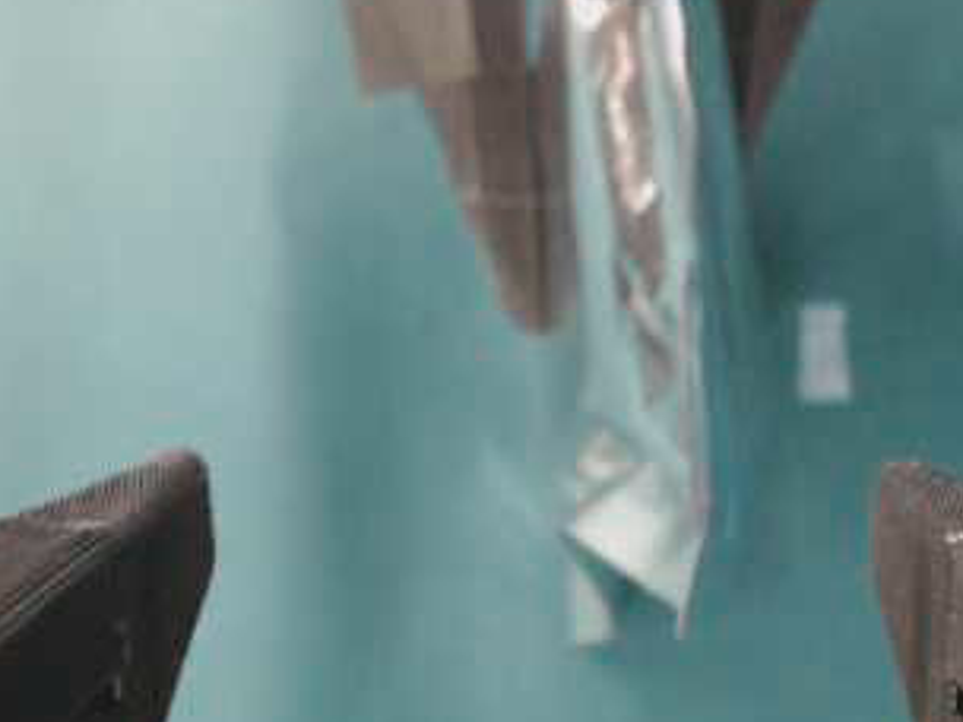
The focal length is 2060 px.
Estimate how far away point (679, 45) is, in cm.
21.1
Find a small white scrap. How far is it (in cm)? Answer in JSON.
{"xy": [822, 356], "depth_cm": 39.1}
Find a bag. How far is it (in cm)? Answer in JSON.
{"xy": [635, 223], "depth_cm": 22.0}
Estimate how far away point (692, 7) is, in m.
0.221
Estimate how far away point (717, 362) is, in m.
0.205
